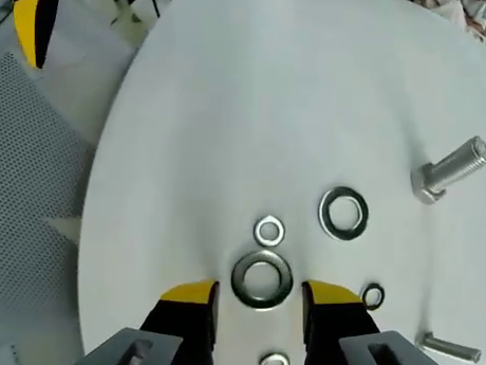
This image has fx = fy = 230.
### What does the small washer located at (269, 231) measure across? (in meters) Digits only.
0.018

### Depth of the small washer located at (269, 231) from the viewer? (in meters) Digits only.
0.130

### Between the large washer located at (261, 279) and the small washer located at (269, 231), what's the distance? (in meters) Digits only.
0.029

